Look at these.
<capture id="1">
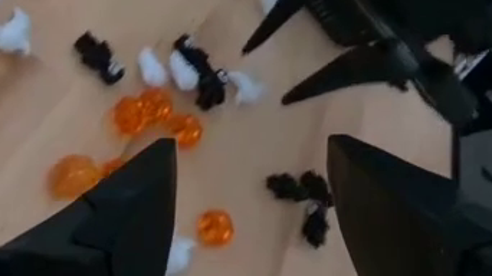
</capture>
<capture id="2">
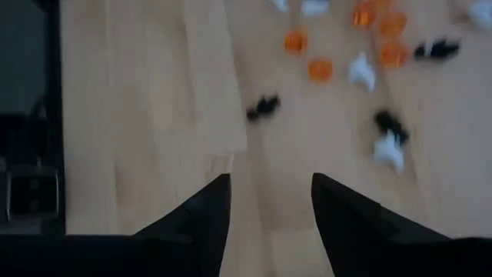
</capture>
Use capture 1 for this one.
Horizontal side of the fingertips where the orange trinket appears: left
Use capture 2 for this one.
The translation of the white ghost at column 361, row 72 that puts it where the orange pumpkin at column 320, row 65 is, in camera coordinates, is 3.4 centimeters to the left, 1.0 centimeters up and 1.3 centimeters forward.
